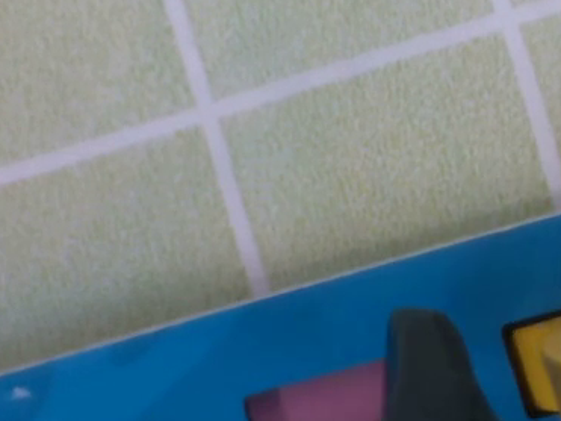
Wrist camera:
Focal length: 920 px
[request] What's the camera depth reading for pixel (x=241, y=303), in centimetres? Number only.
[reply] 14.1
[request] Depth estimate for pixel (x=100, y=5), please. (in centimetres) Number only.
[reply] 15.0
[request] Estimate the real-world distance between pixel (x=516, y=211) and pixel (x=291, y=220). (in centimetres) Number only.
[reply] 3.5
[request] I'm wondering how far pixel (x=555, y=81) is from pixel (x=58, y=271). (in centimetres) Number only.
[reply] 8.5
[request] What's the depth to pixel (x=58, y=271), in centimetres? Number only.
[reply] 14.9
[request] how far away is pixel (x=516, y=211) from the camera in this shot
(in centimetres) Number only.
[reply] 14.5
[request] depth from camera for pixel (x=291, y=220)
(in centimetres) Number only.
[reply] 14.7
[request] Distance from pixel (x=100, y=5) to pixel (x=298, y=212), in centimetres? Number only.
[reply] 4.7
